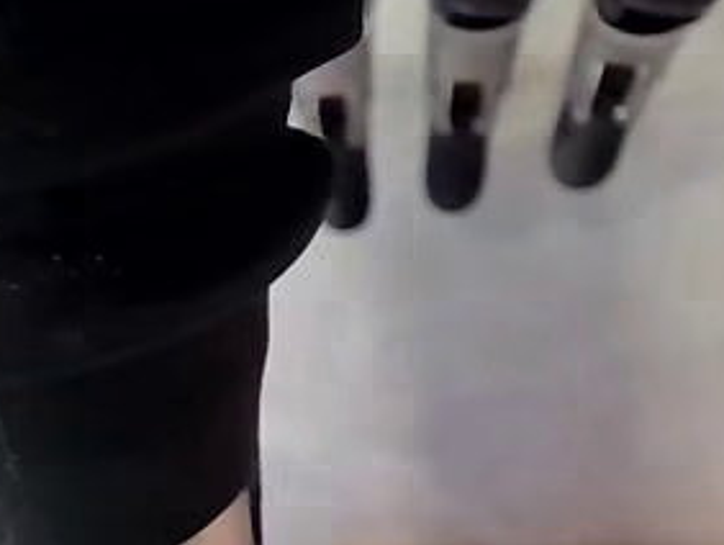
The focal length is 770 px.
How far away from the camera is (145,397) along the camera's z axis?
0.067 meters

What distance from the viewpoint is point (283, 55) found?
0.204 feet

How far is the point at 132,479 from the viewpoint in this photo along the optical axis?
0.071 m

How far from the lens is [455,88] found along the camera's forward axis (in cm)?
15.5

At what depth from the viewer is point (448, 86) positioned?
0.507 feet

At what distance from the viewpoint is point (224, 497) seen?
0.080 m

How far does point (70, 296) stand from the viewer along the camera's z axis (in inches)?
2.26

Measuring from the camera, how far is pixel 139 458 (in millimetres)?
70

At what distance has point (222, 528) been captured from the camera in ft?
0.267
